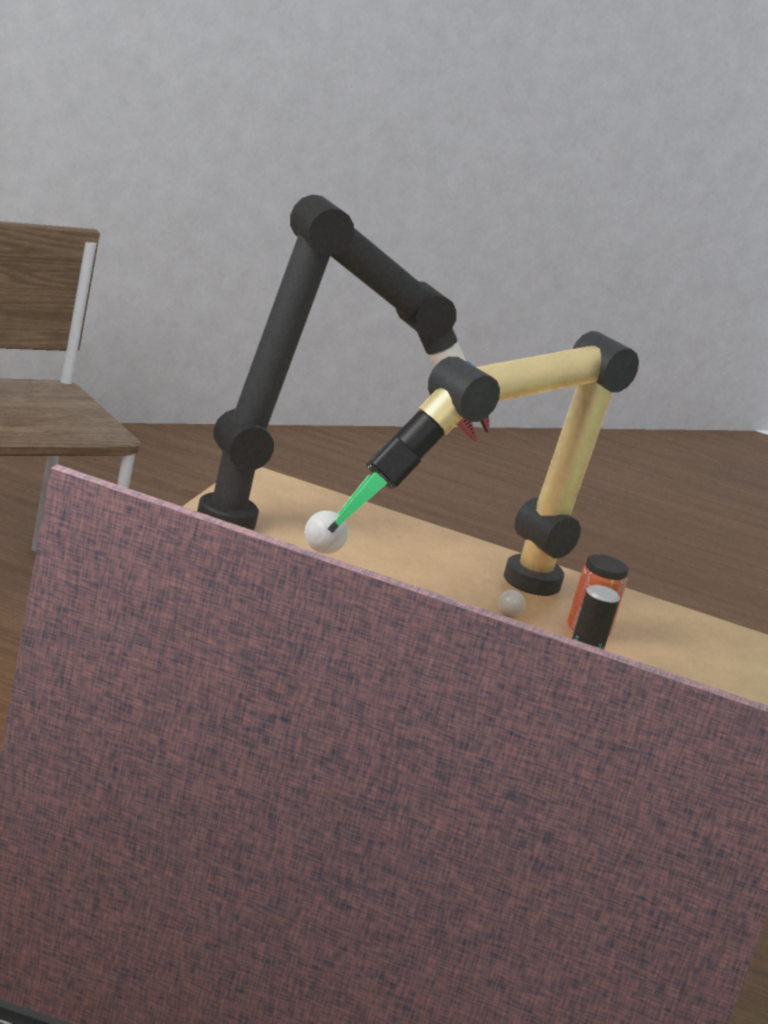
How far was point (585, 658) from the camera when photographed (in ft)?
7.403

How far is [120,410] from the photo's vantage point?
216.52 inches

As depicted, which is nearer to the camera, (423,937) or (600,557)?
(423,937)

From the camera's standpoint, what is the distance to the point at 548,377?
2772 mm

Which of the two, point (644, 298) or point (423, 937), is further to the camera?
point (644, 298)

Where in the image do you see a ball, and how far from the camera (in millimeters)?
(511, 603), 2835 millimeters

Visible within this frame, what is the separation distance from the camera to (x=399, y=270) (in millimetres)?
2901

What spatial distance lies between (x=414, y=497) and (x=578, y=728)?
10.645 ft

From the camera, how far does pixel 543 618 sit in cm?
288.4

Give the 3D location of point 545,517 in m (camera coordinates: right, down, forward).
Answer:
(0.271, 0.009, 2.940)

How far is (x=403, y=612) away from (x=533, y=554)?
2.281ft

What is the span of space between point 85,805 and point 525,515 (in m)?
0.899

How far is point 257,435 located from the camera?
285.7cm

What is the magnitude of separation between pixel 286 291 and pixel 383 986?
3.559ft

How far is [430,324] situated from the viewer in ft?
9.738

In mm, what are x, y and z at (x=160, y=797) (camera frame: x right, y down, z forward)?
(-320, 409, 2505)

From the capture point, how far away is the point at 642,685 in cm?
224.4

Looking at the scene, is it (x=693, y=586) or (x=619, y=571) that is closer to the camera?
(x=619, y=571)
